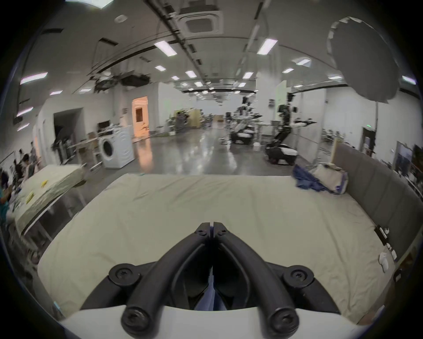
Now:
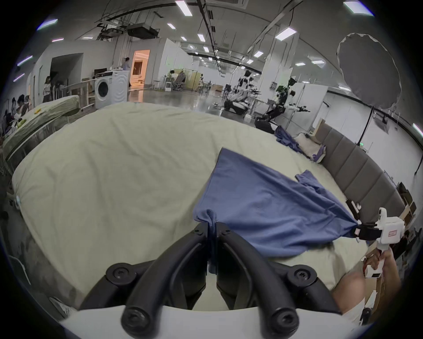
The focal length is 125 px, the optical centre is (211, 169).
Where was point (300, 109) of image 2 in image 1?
[306, 123]
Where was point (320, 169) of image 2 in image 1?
[345, 201]
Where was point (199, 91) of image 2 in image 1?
[202, 127]
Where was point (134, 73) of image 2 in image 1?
[137, 120]
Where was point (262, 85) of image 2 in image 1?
[260, 105]
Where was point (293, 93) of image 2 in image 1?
[294, 109]
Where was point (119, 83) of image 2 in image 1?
[122, 141]
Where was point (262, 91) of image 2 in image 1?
[263, 112]
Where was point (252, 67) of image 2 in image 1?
[246, 89]
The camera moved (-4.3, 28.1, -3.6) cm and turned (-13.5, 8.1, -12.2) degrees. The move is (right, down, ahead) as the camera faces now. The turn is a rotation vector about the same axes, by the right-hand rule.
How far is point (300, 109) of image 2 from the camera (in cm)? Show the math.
Match in image 1: (306, 123)
Lens distortion: too large to triangulate
Estimated depth: about 198.4 cm
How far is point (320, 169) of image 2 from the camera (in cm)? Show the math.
Match in image 1: (345, 201)
Lens distortion: too large to triangulate
Estimated depth: about 73.0 cm
